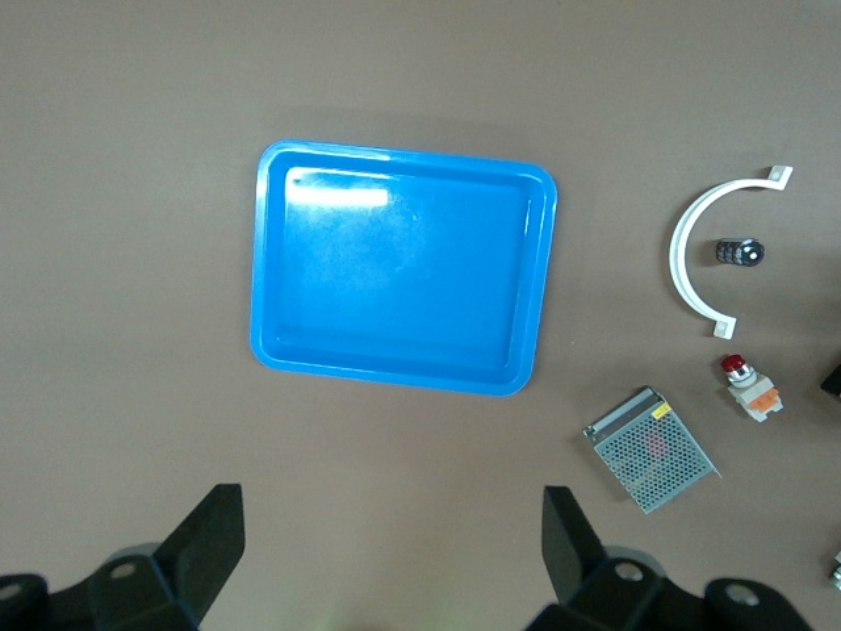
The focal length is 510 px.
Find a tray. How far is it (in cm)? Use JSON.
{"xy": [401, 262], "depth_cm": 60.5}
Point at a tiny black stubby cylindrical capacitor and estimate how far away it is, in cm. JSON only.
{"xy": [745, 253], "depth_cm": 53.7}
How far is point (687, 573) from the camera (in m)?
0.663
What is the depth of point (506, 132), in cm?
57.4
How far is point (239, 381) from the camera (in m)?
0.642
